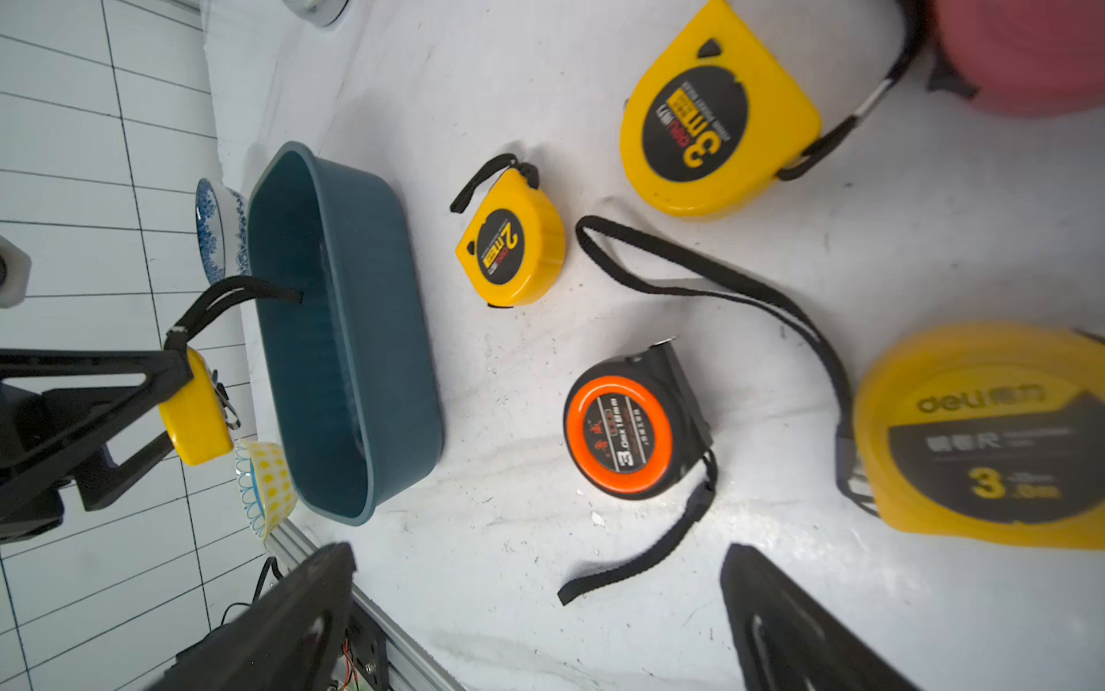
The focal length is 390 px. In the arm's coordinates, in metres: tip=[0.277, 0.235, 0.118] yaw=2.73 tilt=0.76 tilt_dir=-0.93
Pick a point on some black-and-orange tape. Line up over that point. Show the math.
Black-and-orange tape: pixel (634, 419)
Spot straight below the gripper: (654, 471)
Error right in the image ~ -0.009 m
Error up in the image ~ 0.017 m
Image right, in the arm's axes = (cos(yaw), sin(yaw)) = (cos(2.73), sin(2.73)) = (-0.916, 0.400)
Image up, in the arm's axes = (-sin(yaw), cos(yaw)) = (-0.400, -0.916)
Move = error right * image right + error up * image up = -0.009 * (-0.916, 0.400) + 0.017 * (-0.400, -0.916) = (0.001, -0.019) m
Target = tip + move = (0.277, 0.235) + (0.001, -0.019) = (0.278, 0.216) m
Length of the move = sqrt(0.001**2 + (-0.019)**2) = 0.019 m
Lined up before the move (within 0.02 m)? 0.019 < 0.02, so yes
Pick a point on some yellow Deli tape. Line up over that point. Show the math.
Yellow Deli tape: pixel (980, 437)
Spot straight below the gripper: (654, 471)
Error right in the image ~ 0.082 m
Error up in the image ~ 0.028 m
Image right, in the arm's axes = (cos(yaw), sin(yaw)) = (cos(2.73), sin(2.73)) = (-0.916, 0.400)
Image up, in the arm's axes = (-sin(yaw), cos(yaw)) = (-0.400, -0.916)
Move = error right * image right + error up * image up = 0.082 * (-0.916, 0.400) + 0.028 * (-0.400, -0.916) = (-0.086, 0.007) m
Target = tip + move = (0.277, 0.235) + (-0.086, 0.007) = (0.191, 0.242) m
Length of the move = sqrt((-0.086)**2 + 0.007**2) = 0.086 m
Lined up before the move (within 0.02 m)? 0.086 >= 0.02, so no
